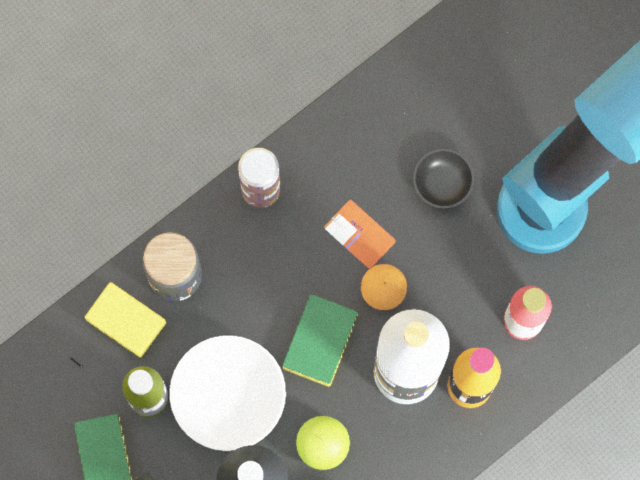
Q: Find out if the can seen at (259,177) is farther than 2 m from the camera
A: Yes
Q: For point (224,160) and the jar seen at (172,266), whose distance to the camera is larger?
A: Point (224,160) is deeper.
Q: what is distance between point (275,195) and the jar seen at (172,266)
Answer in metres.
A: Looks like 0.19 m.
Q: What is the true 3D distance from the can seen at (259,177) to the bottle seen at (410,356), in metres?
A: It comes to 0.35 m.
Q: Which is closer: the bottle seen at (410,356), point (185,122)?
A: The bottle seen at (410,356) sits closer.
Q: From where the camera stands, is point (614,75) or point (453,357) closer?
A: Point (614,75) sits closer.
Q: How distant is point (614,75) from point (224,160), in metres?
A: About 1.57 m, straight-line.
Q: From this vantage point, how far off is point (435,167), in metres?
A: 3.05 m, roughly.
